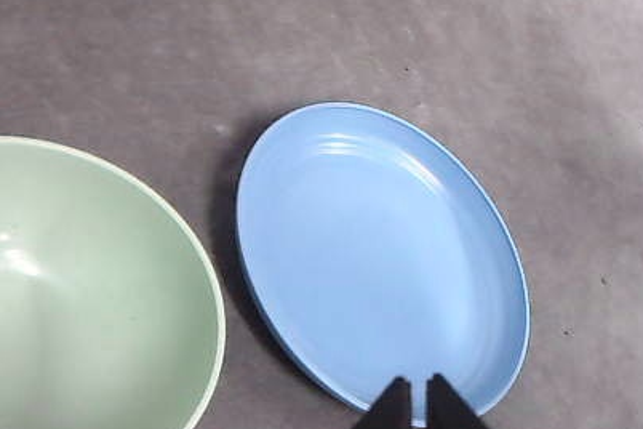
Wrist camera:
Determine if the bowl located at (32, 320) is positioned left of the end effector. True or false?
true
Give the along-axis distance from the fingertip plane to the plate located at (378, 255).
0.287 m
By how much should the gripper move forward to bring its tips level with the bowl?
0.158 m
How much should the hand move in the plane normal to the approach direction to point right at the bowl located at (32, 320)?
left: 0.158 m, down: 0.070 m
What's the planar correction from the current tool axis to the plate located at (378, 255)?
left: 0.026 m, down: 0.096 m
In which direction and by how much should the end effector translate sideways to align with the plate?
left: 0.026 m
